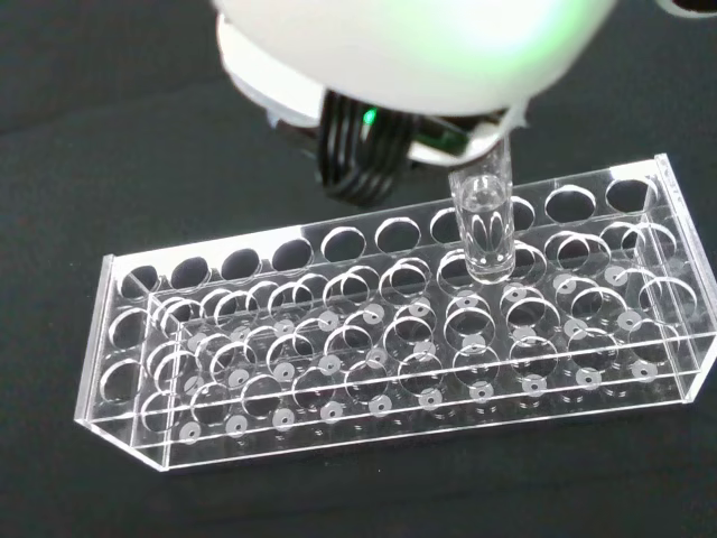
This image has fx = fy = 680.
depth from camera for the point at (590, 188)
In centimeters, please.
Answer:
28.8 cm
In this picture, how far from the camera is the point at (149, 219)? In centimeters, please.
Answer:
42.3 cm
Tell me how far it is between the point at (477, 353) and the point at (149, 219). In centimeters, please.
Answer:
22.8 cm
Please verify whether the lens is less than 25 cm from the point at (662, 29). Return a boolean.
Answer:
false
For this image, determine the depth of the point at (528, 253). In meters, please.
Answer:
0.328 m
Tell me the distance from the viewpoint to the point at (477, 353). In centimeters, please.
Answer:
30.6 cm
